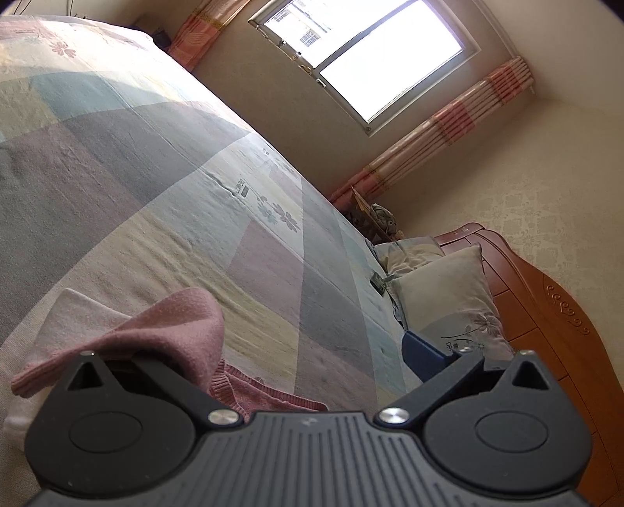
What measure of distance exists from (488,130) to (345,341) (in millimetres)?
2458

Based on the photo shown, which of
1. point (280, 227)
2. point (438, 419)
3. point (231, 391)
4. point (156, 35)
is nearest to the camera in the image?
point (438, 419)

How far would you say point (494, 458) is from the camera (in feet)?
0.129

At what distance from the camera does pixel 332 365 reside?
525mm

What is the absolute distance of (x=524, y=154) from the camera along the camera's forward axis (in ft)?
5.291

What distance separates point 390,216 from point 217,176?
54.78 inches

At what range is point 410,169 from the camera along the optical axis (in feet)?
7.134

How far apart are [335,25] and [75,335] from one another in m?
2.565

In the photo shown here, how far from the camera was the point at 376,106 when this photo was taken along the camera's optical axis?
2.135 meters

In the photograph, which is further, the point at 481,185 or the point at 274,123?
the point at 274,123

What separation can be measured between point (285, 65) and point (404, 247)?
5.366ft

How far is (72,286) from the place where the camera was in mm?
230

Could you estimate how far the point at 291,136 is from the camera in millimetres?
2153

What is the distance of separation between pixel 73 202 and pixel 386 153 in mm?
2222

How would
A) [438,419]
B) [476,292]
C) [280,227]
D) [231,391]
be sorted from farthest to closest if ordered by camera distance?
[476,292]
[280,227]
[231,391]
[438,419]

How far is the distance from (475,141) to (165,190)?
8.350 ft

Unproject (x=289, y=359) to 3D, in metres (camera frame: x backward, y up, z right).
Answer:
(-0.448, -0.154, -0.031)

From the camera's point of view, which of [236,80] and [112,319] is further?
[236,80]

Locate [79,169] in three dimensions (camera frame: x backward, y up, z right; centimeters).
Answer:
(-31.2, 13.7, -33.7)

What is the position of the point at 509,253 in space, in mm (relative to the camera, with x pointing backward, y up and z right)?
(-1242, 51, 1031)

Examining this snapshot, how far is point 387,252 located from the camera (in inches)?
60.16

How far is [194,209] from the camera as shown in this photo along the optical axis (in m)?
0.491
